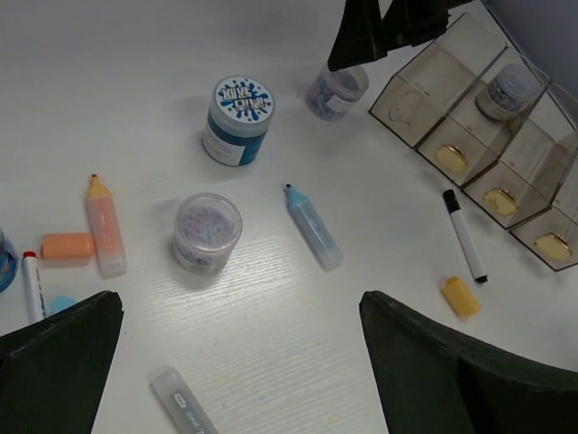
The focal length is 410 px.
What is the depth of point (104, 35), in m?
0.470
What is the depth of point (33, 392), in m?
0.094
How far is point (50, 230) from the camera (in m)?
0.364
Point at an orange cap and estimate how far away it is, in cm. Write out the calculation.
Position in the image: (60, 246)
Edge pixels: (67, 233), (67, 259)
Span in the image = 259 - 233 = 26 px
Real span ~ 2.3 cm
Distance = focal length * real span / span in the image = 410 * 2.3 / 26 = 36.3 cm
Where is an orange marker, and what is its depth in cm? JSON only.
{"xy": [102, 211], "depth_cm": 37.0}
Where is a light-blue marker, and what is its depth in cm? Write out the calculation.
Position in the image: (305, 214)
Edge pixels: (286, 184), (336, 267)
Span in the image = sqrt((336 - 286)**2 + (267 - 184)**2) = 97 px
Real span ~ 10.4 cm
Distance = focal length * real span / span in the image = 410 * 10.4 / 97 = 44.0 cm
